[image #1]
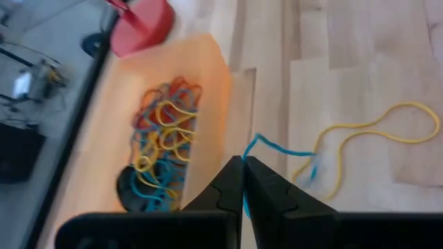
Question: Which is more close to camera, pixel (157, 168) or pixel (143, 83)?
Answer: Pixel (157, 168).

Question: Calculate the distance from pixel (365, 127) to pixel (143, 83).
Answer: Best guess: 326 mm.

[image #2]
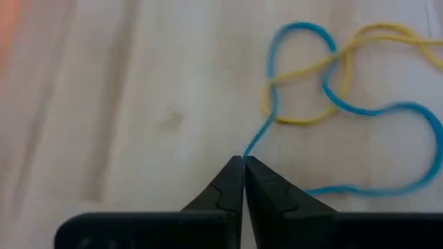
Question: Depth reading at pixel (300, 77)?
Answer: 124 mm, roughly.

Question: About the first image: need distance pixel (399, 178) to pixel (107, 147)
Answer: It comes to 363 mm.

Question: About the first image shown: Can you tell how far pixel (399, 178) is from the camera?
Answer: It's 185 mm away.

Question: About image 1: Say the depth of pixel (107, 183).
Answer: That's 346 mm.

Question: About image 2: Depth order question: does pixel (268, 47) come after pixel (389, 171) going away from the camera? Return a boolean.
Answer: true

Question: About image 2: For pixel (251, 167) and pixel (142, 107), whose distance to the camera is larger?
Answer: Pixel (142, 107) sits farther back.

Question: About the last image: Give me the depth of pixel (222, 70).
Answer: Roughly 128 mm from the viewpoint.

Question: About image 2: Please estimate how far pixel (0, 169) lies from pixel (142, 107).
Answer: Looks like 83 mm.

